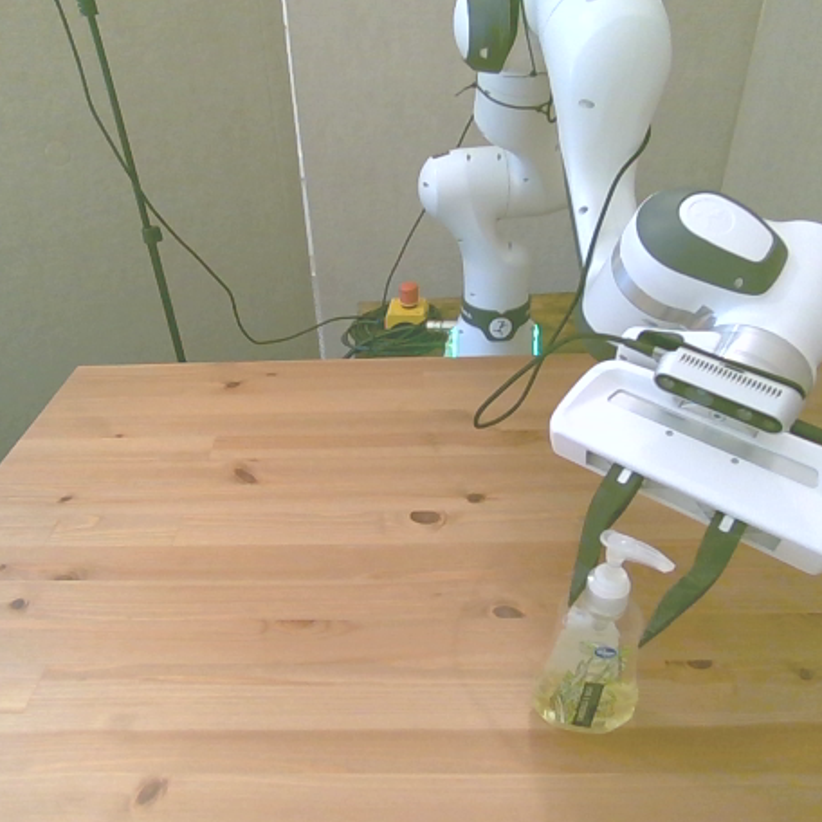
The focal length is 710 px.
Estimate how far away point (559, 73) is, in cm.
64.0
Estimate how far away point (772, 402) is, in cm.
46.3
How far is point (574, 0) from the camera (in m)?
0.61
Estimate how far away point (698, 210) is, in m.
0.51
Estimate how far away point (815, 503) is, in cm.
43.7
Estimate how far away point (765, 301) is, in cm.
49.8
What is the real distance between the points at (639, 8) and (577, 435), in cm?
36.9
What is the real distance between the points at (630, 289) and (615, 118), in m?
0.19
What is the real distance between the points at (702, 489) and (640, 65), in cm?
37.1
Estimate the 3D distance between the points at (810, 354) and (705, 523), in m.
0.14
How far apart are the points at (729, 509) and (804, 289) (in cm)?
17.4
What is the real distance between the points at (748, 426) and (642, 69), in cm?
32.9
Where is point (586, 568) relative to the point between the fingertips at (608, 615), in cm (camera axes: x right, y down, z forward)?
-1.1, -2.7, 0.9
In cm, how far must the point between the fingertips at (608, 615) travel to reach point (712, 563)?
7.1
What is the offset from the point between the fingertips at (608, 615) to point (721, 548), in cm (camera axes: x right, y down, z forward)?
7.0, -4.2, -0.2
